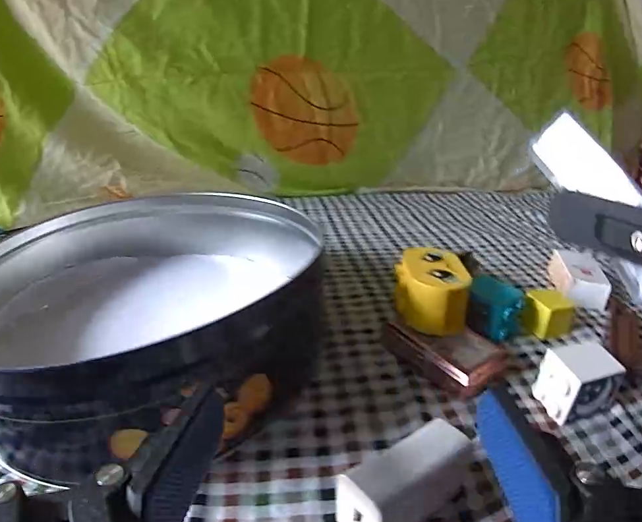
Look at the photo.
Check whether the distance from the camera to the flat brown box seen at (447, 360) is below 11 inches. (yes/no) yes
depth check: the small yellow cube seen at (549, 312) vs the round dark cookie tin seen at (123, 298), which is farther the round dark cookie tin
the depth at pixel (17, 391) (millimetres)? 112 millimetres
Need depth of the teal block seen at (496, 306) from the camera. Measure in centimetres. 23.5 centimetres
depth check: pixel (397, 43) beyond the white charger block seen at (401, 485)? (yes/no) yes
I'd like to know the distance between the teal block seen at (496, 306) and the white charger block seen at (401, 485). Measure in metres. 0.157 metres
